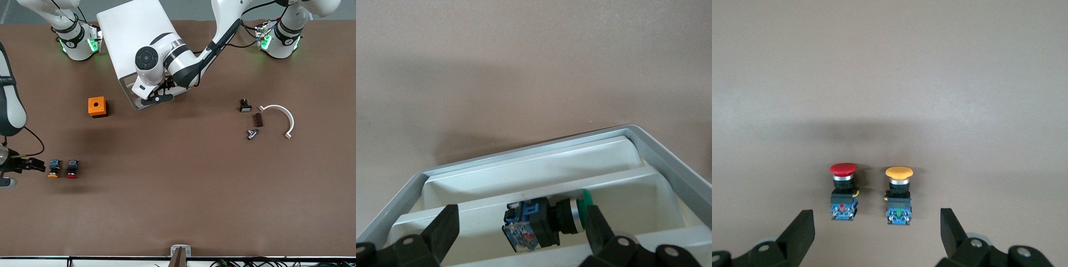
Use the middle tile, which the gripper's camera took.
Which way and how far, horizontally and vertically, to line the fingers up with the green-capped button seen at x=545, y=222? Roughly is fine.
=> 18 mm to the right, then 5 mm down
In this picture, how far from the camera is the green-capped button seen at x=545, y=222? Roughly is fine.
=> 166 mm
